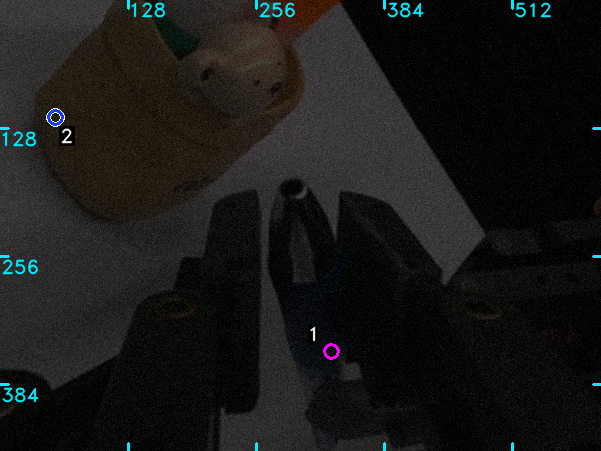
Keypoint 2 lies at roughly 17.3 cm from the camera.
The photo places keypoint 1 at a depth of 11.1 cm.
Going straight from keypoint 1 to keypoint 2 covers 13.3 cm.
